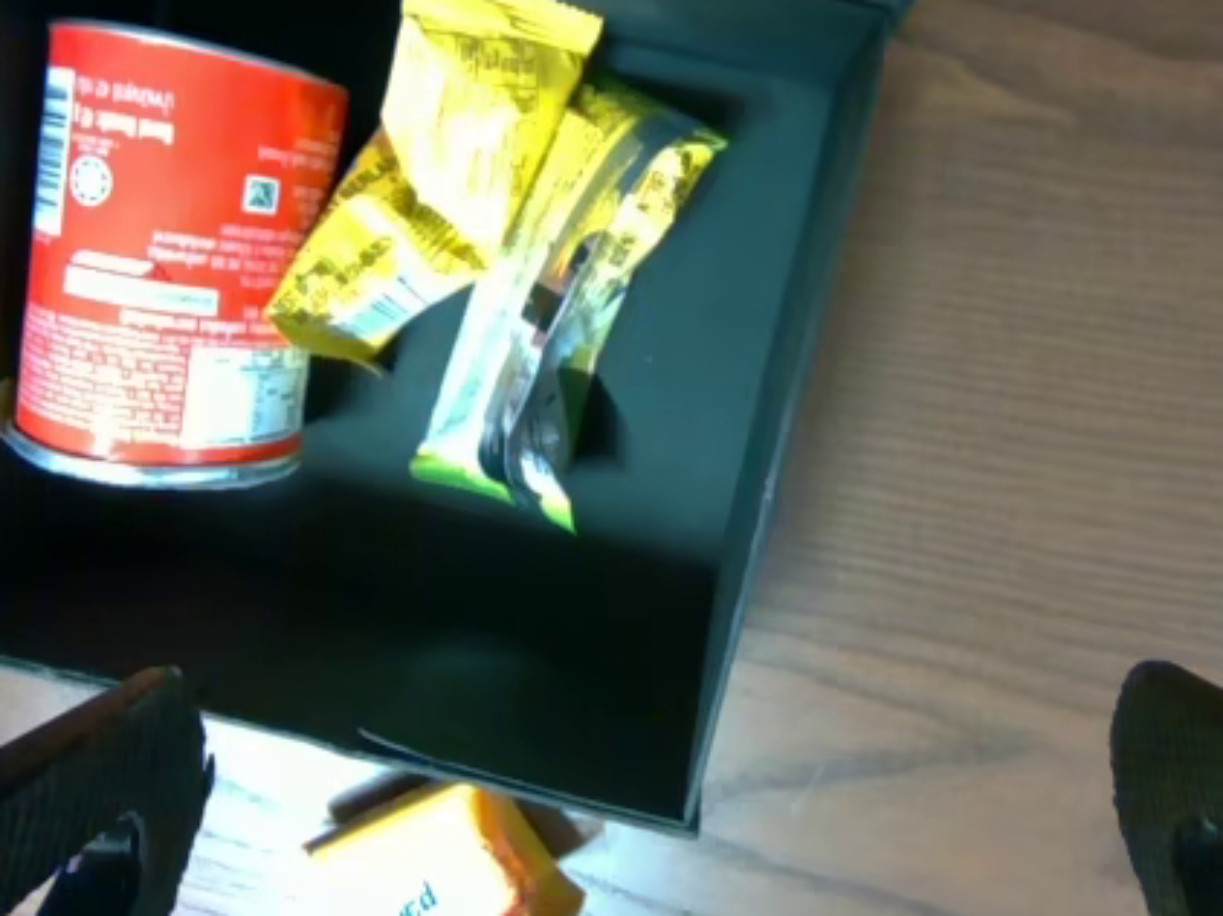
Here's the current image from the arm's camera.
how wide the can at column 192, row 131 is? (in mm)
54

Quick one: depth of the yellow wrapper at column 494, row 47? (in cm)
21.7

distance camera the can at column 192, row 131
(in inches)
8.0

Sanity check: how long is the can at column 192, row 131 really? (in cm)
9.9

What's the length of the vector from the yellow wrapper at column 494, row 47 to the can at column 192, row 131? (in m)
0.069

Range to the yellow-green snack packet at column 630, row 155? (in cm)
23.0

